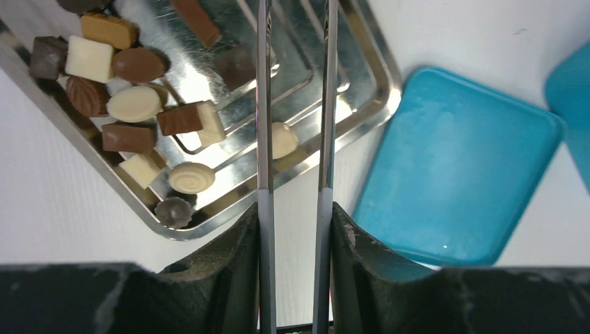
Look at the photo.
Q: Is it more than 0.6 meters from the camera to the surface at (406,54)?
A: no
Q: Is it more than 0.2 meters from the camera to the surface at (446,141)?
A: yes
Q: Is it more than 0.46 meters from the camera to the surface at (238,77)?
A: no
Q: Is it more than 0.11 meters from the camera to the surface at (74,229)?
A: yes
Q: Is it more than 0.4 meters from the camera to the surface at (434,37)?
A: no
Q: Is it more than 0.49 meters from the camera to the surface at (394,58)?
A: no
